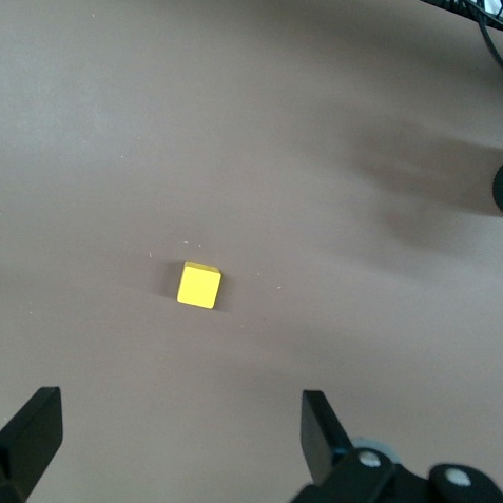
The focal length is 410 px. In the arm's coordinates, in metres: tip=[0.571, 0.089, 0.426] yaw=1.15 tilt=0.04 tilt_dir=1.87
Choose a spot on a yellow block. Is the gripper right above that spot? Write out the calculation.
Yellow block: at (198, 285)
Going straight down, the gripper lands at: (193, 270)
Error right in the picture ~ 0.007 m
Error up in the picture ~ -0.020 m
Picture right, in the arm's axes = (cos(yaw), sin(yaw)) = (cos(1.15), sin(1.15)) = (0.408, 0.913)
Picture up, in the arm's axes = (-sin(yaw), cos(yaw)) = (-0.913, 0.408)
Move = error right * picture right + error up * picture up = 0.007 * (0.408, 0.913) + (-0.020) * (-0.913, 0.408) = (0.021, -0.002) m
New position = tip + move = (0.571, 0.089) + (0.021, -0.002) = (0.592, 0.087) m
Distance to move = sqrt(0.021**2 + (-0.002)**2) = 0.021 m
Lined up (within 0.02 m)? 0.021 >= 0.02, so no
